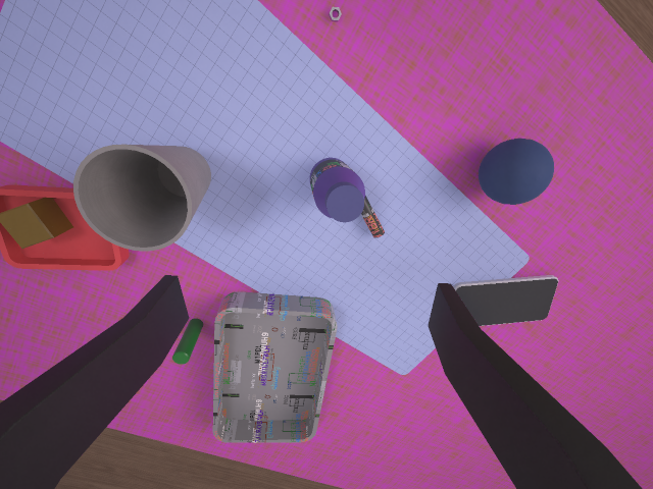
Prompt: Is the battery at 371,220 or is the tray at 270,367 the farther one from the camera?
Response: the tray

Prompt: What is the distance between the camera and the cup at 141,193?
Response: approximately 27.7 centimetres

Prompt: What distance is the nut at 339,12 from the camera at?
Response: approximately 27.3 centimetres

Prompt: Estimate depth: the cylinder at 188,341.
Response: approximately 34.6 centimetres

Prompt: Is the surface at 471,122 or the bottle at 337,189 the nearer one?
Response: the bottle at 337,189

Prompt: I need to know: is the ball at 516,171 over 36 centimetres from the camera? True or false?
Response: false

